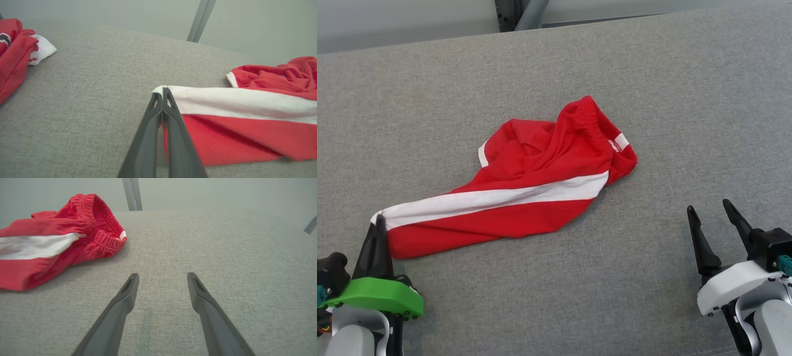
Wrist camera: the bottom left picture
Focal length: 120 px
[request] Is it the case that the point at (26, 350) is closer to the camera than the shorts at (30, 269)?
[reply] yep
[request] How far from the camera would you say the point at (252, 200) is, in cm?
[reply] 57.8 cm
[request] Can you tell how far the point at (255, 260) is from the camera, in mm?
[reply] 178 mm
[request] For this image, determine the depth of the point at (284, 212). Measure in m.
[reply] 0.599 m
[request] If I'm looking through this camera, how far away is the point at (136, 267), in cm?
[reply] 17.7 cm
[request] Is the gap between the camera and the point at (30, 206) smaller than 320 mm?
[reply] nope
